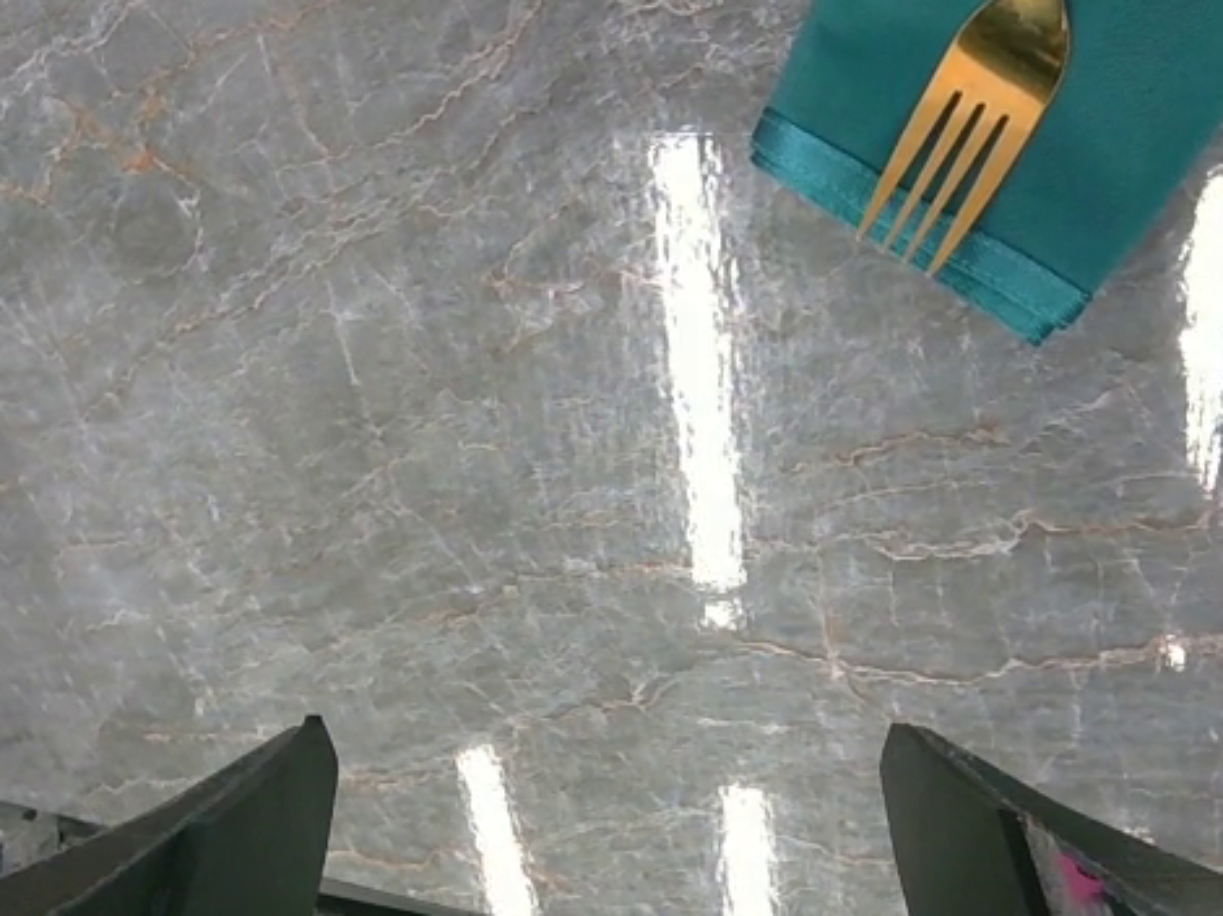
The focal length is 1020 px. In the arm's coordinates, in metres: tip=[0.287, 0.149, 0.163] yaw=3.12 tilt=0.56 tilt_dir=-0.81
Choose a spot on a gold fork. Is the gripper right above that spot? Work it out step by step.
Gold fork: pixel (997, 76)
Going straight down, the gripper lands at: (837, 443)
Error right in the picture ~ 0.029 m
Error up in the picture ~ 0.088 m
Picture right, in the arm's axes = (cos(yaw), sin(yaw)) = (cos(3.12), sin(3.12)) = (-1.000, 0.022)
Picture up, in the arm's axes = (-sin(yaw), cos(yaw)) = (-0.022, -1.000)
Move = error right * picture right + error up * picture up = 0.029 * (-1.000, 0.022) + 0.088 * (-0.022, -1.000) = (-0.031, -0.087) m
New position = tip + move = (0.287, 0.149) + (-0.031, -0.087) = (0.256, 0.062) m
Distance to move = sqrt((-0.031)**2 + (-0.087)**2) = 0.092 m
Lined up (within 0.02 m)? 0.092 >= 0.02, so no
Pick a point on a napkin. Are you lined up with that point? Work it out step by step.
Napkin: pixel (1164, 50)
Going straight down, the gripper lands at: (837, 443)
Error right in the picture ~ 0.059 m
Error up in the picture ~ 0.092 m
Picture right, in the arm's axes = (cos(yaw), sin(yaw)) = (cos(3.12), sin(3.12)) = (-1.000, 0.022)
Picture up, in the arm's axes = (-sin(yaw), cos(yaw)) = (-0.022, -1.000)
Move = error right * picture right + error up * picture up = 0.059 * (-1.000, 0.022) + 0.092 * (-0.022, -1.000) = (-0.061, -0.091) m
New position = tip + move = (0.287, 0.149) + (-0.061, -0.091) = (0.226, 0.058) m
Distance to move = sqrt((-0.061)**2 + (-0.091)**2) = 0.110 m
Lined up (within 0.02 m)? 0.110 >= 0.02, so no
